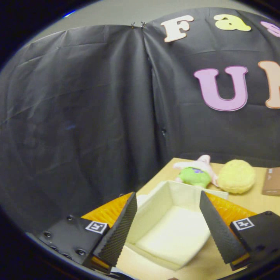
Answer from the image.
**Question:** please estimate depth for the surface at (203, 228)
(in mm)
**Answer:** 269

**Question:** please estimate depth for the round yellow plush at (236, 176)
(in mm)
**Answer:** 345

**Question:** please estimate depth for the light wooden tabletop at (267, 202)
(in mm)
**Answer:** 228

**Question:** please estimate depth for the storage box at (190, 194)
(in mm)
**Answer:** 316

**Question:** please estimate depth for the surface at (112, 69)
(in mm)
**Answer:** 727

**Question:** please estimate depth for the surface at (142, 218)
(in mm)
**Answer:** 301

